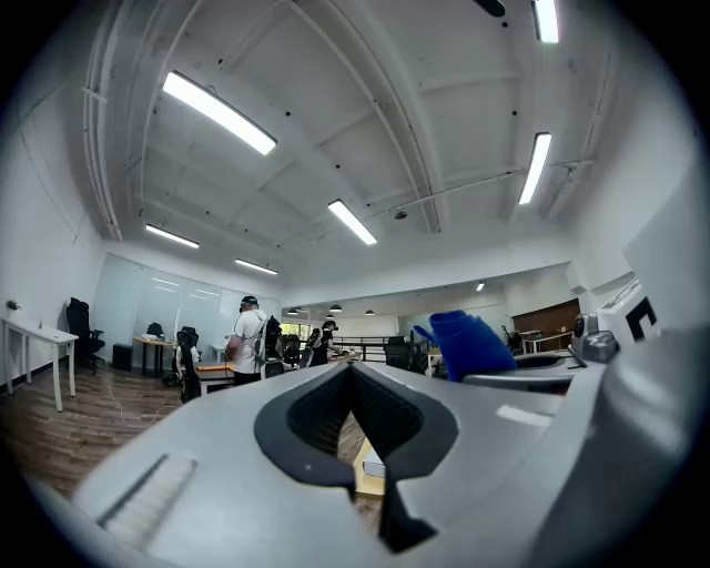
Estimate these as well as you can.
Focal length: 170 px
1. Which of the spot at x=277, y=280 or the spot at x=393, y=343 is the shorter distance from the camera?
spot at x=393, y=343
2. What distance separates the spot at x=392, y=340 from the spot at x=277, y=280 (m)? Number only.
4.4
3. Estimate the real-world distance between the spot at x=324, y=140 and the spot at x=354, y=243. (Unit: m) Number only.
2.8
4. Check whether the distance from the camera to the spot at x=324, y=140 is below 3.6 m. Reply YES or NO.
YES
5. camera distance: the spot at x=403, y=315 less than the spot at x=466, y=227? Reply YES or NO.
NO
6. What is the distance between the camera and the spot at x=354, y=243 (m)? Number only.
4.4
